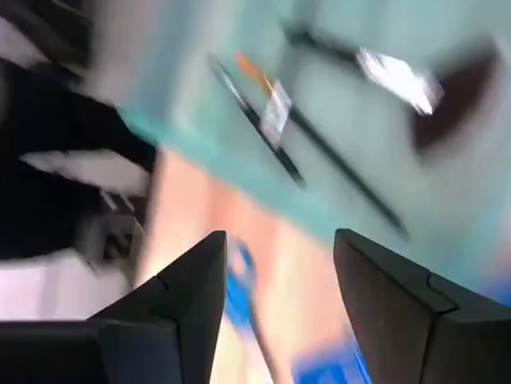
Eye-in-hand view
Q1. Is the target, the tray at (x=192, y=64), left or right of where the fingers are?
A1. Left.

Q2. How much more forward travel do the fingers need to be level with the tray at (x=192, y=64)?
A2. 219 millimeters.

Q3. In the wrist-mounted camera's picture, how far above or below the tool's aim does the tray at (x=192, y=64) appear?
A3. Up: 51 millimeters.

